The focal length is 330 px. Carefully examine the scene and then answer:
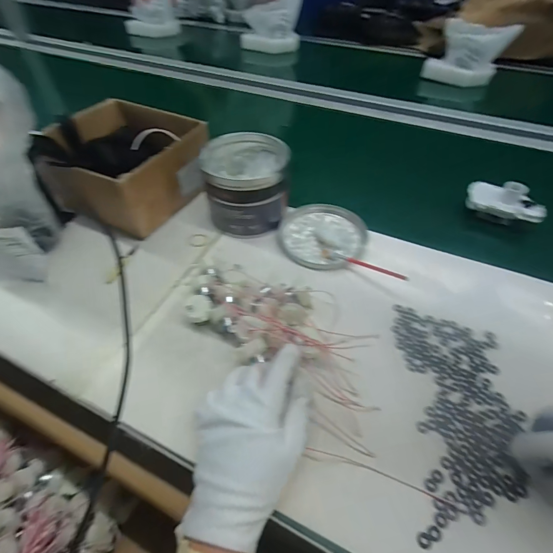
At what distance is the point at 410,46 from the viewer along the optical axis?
42.76 inches

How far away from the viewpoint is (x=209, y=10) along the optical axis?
4.153 ft

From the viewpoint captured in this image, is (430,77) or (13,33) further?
(13,33)

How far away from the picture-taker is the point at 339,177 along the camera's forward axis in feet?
6.318

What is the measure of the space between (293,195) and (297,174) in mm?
152

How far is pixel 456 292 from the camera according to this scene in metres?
0.457

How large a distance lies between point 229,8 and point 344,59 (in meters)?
0.485

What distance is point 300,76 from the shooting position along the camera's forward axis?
143.9cm

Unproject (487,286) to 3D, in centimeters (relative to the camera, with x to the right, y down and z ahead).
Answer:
(28.0, 1.4, 43.8)

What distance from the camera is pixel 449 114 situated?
1.008 metres

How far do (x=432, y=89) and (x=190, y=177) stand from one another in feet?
2.851

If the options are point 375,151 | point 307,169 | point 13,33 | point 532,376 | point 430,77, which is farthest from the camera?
point 307,169

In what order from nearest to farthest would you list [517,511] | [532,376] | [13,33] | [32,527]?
[517,511] < [532,376] < [32,527] < [13,33]

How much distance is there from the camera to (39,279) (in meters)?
0.443

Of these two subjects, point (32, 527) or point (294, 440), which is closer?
point (294, 440)

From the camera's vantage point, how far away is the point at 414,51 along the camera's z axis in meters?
1.049

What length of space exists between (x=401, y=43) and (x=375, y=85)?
0.591 ft

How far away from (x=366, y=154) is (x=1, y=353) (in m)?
1.737

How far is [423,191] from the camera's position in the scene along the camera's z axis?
4.708ft

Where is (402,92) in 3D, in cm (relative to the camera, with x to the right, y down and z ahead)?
(47.1, -68.6, 123.2)

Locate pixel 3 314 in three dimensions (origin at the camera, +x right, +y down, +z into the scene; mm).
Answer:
(-339, 47, 410)

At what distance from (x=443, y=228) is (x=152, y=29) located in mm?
1343

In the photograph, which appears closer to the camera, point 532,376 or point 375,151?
point 532,376
